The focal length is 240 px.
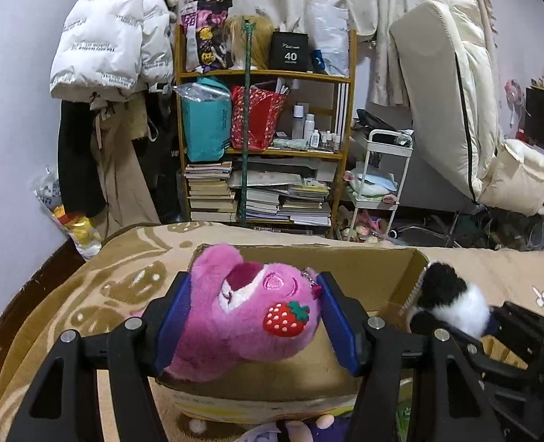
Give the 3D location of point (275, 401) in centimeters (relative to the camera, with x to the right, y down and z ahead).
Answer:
(0.4, 10.1, 10.6)

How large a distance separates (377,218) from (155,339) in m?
1.398

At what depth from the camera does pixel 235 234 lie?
0.450m

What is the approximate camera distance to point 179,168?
0.982 m

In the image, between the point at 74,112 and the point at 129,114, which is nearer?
the point at 74,112

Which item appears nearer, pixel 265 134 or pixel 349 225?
pixel 265 134

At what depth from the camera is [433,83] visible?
0.622m

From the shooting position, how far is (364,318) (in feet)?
0.271

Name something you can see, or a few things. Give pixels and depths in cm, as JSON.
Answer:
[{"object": "tan blanket", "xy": [119, 283], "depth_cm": 31.0}, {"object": "open brown cardboard box", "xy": [359, 271], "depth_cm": 25.0}]

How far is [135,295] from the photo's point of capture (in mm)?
295

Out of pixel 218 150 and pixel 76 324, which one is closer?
pixel 76 324

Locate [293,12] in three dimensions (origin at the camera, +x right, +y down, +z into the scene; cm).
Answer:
(11.3, -87.5, 71.7)

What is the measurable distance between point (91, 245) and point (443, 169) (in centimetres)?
151.7

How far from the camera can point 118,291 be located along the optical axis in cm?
29.6

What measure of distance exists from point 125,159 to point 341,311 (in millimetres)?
977

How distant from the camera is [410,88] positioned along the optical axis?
0.828m

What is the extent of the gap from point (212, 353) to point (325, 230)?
1.076 m

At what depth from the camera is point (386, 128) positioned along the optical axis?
2.465 ft
